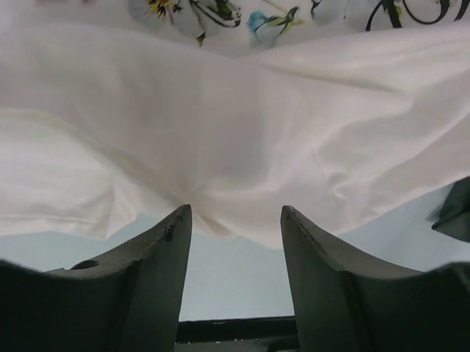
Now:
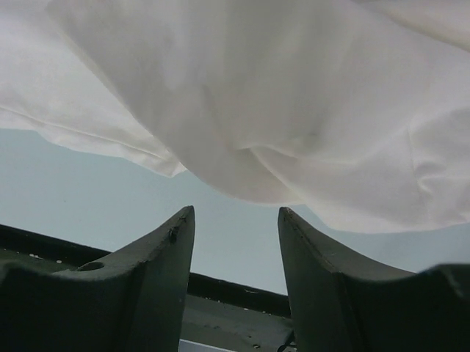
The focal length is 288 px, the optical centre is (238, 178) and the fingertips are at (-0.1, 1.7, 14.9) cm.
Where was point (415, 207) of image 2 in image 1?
[336, 213]
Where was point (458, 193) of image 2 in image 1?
[367, 193]
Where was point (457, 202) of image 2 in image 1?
[368, 200]
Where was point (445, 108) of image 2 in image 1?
[335, 126]
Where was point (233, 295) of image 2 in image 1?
[202, 332]
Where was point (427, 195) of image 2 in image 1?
[343, 201]
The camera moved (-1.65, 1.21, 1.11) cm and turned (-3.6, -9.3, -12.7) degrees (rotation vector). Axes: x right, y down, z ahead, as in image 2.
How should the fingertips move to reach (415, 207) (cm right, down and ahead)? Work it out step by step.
Same point in image 1: (336, 213)
Lens distortion: small
Corrected for the turn = (336, 213) rotated by (3.6, 9.3, 12.7) degrees = (381, 224)
Disparity in x = 381 - 415 = -34 px
Pixels from centre = 381 - 238 = 143 px
Depth = (focal length · move right - pixels from centre · move ahead) / disparity = (288 · (-1.65) - 143 · 1.11) / (-34) = (-475.2 - 158.73) / (-34) = -633.93 / (-34) = 18.6 cm
Right of the camera ≈ 11.6 cm
Down from the camera ≈ 1.9 cm
Offset = (right, down, depth) - fingertips = (11.6, 1.9, 18.6) - (-0.1, 1.7, 14.9) = (11.7, 0.2, 3.7) cm
Between the fingers? no
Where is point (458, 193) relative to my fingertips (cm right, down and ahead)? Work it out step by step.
Same point in image 1: (367, 193)
Lens distortion: small, but the parallax is too slight for a reliable depth
Depth by eye ≈ 17.4 cm
Right of the camera ≈ 13.5 cm
Down from the camera ≈ 0.9 cm
Offset = (right, down, depth) - fingertips = (13.5, 0.9, 17.4) - (-0.1, 1.7, 14.9) = (13.6, -0.8, 2.5) cm
Between the fingers? no
